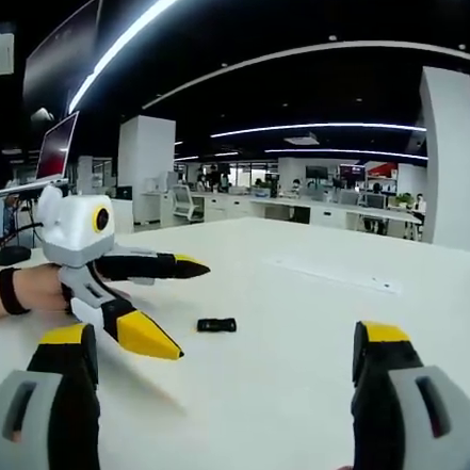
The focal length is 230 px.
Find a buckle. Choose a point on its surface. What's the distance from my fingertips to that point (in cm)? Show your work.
Where the fingertips would meet: pixel (243, 322), depth ≈ 12.8 cm
Buckle: pixel (216, 324), depth ≈ 23.2 cm
Ahead = object depth - fingertip depth = 23.2 - 12.8 = 10.4 cm
Right of the fingertips ≈ -2.0 cm
Down from the fingertips ≈ 4.8 cm
Straight-line distance = √(ahead² + right² + down²) = √(10.4² + (-2.0)² + 4.8²) = 11.6 cm
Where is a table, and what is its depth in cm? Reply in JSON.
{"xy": [333, 295], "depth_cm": 30.9}
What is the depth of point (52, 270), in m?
0.192
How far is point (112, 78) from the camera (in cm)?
281.4
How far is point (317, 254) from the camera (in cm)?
54.0
